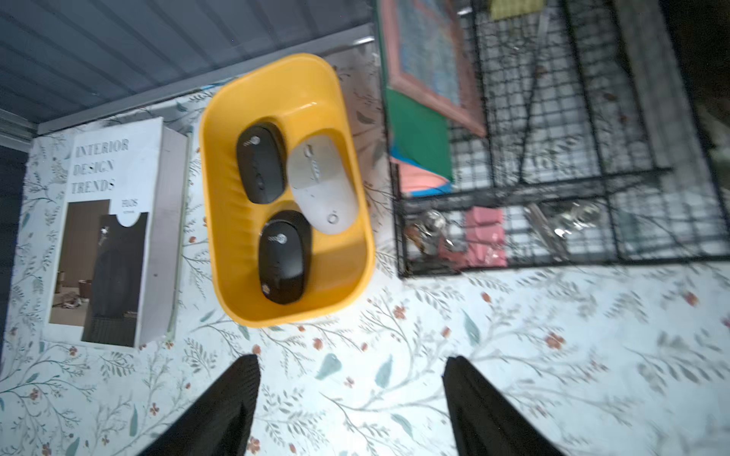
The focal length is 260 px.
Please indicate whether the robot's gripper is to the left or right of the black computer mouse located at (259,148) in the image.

right

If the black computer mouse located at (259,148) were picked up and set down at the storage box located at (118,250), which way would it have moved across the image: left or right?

left

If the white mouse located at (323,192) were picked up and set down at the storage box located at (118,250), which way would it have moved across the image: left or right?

left

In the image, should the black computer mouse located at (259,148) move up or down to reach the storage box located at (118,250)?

down

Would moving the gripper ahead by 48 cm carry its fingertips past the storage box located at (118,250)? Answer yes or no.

yes

